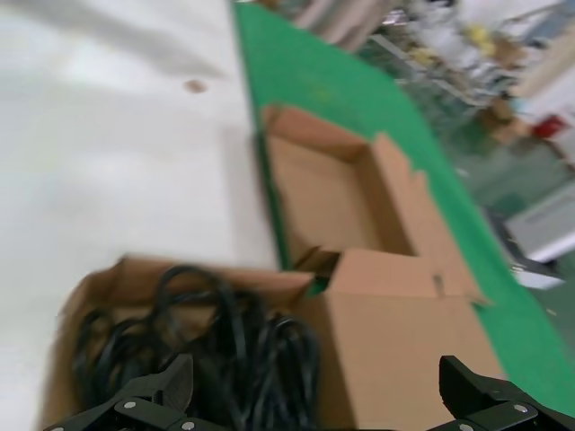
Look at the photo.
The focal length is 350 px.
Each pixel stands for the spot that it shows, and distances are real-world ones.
Distance of the spot at (101,225) relative to the spot at (433,216)? Roughly is fine.
Answer: 580 mm
Would you say the spot at (343,416) sits under 130 mm away from the camera? True or false?
Answer: False
does the spot at (141,16) sit further than 800 mm away from the lens
True or false?
Answer: False
Is the spot at (82,338) further back in the scene than the spot at (132,190)? True or false?
Answer: False
Straight-line distance, the spot at (82,338) to the spot at (132,190)? Roughly is fine.
Answer: 170 mm
What's the depth of the spot at (495,117) in this frame? Roughly is fine.
Answer: 4952 mm
Under 520 mm from the camera, the spot at (433,216)? True or false?
Answer: False
Q: distance between the spot at (141,16) and the spot at (495,117)? Roughly is fine.
Answer: 5533 mm
